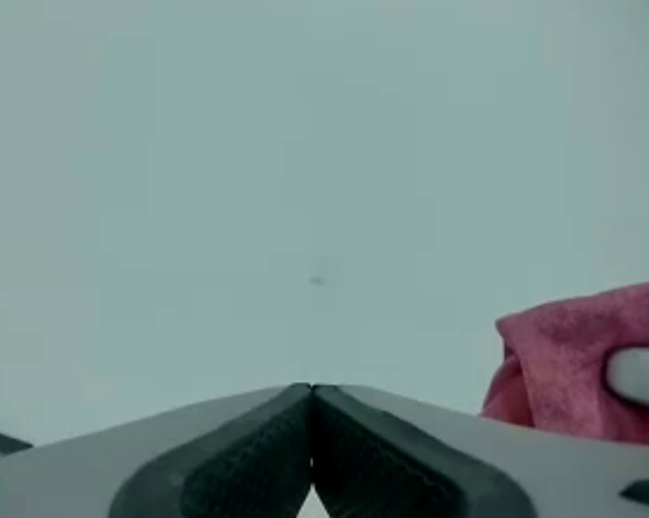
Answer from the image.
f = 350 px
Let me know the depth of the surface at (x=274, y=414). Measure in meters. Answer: 0.093 meters
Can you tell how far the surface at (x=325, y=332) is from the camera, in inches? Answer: 22.2 inches
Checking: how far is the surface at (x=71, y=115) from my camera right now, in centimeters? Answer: 45.4 centimeters
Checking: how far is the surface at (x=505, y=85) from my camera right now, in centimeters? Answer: 63.7 centimeters
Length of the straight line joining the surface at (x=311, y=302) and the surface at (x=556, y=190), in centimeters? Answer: 57.0 centimeters
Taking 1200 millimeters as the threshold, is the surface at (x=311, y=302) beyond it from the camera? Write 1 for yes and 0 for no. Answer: 0
